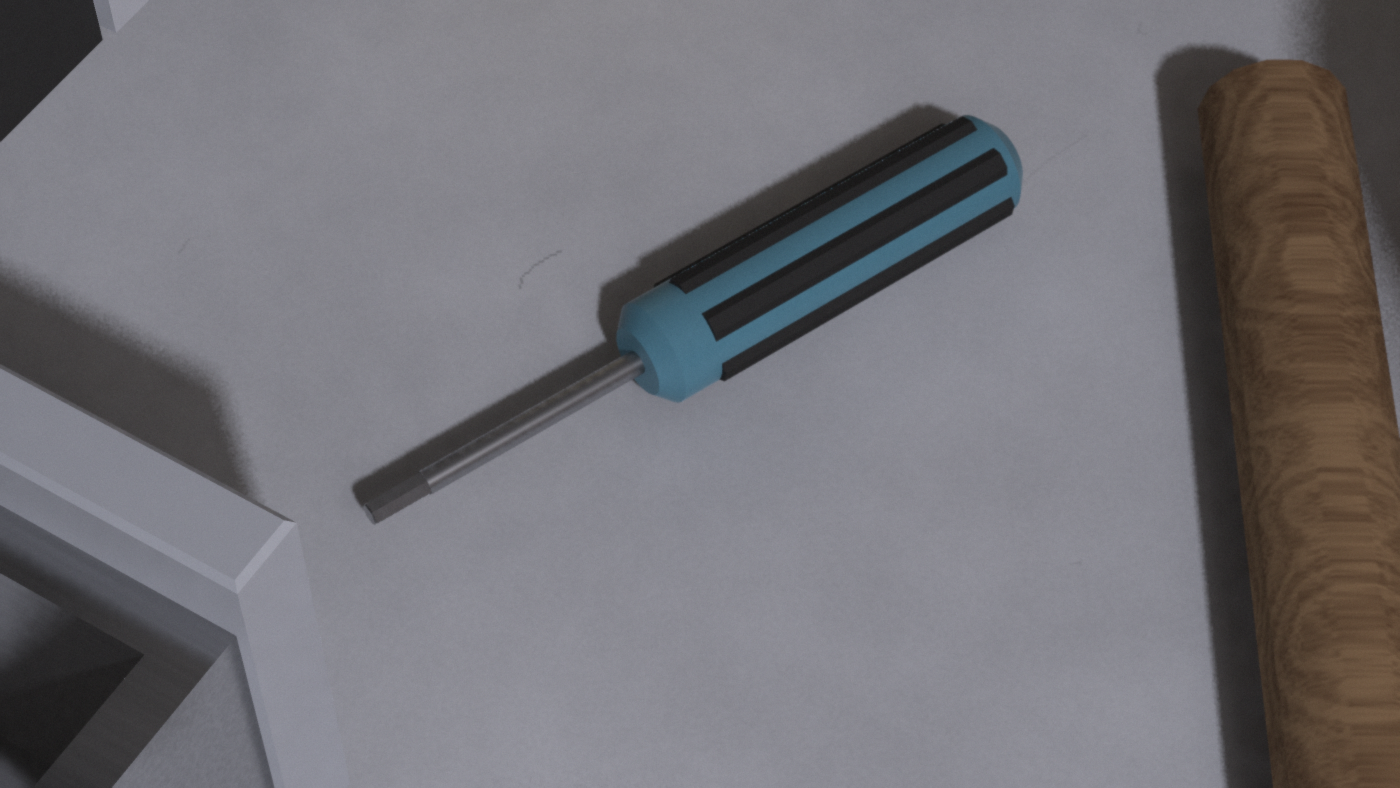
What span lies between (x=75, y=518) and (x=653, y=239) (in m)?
0.147

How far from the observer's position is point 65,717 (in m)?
0.376

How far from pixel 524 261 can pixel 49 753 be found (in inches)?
4.73

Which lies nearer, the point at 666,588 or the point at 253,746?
the point at 253,746

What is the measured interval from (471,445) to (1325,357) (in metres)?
0.130

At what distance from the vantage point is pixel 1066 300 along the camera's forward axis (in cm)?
46.0

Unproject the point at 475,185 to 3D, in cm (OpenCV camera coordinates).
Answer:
(-3.8, -3.5, 47.4)

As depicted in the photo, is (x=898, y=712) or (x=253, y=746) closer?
(x=253, y=746)

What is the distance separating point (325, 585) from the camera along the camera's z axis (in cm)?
42.7

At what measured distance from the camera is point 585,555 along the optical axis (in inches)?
16.93

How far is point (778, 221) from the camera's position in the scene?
0.446 m

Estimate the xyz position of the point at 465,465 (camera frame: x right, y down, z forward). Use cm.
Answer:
(-3.6, 1.1, 42.7)

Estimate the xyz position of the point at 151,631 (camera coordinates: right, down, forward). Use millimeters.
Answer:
(-68, 29, 344)

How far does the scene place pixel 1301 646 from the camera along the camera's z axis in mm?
395

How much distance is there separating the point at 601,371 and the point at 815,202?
0.045m

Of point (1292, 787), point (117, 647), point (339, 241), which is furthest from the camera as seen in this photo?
point (339, 241)

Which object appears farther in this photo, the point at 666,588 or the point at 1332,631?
the point at 666,588

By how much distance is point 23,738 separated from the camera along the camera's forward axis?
392 mm

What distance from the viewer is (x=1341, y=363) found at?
0.421 metres

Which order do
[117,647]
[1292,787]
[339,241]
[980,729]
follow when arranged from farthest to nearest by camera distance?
[339,241], [980,729], [1292,787], [117,647]

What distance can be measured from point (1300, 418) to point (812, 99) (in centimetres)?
11.3

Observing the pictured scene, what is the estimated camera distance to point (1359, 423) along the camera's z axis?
1.360ft

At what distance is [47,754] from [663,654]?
9.1cm
